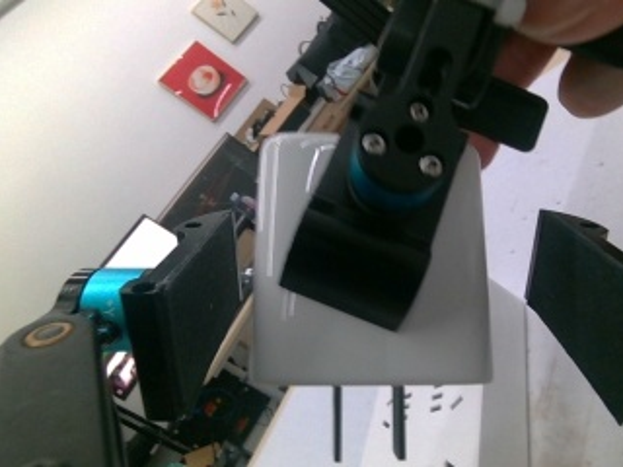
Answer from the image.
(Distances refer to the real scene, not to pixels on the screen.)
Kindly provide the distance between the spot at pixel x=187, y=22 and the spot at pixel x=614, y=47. 3863 mm
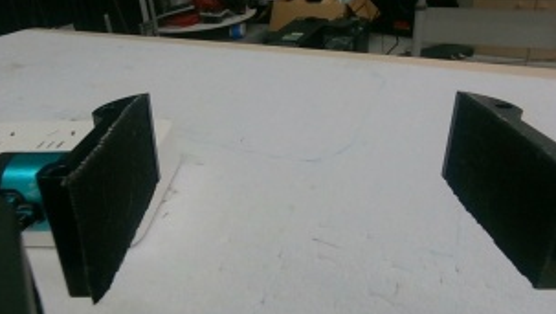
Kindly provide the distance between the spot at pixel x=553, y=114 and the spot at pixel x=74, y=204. 334 mm
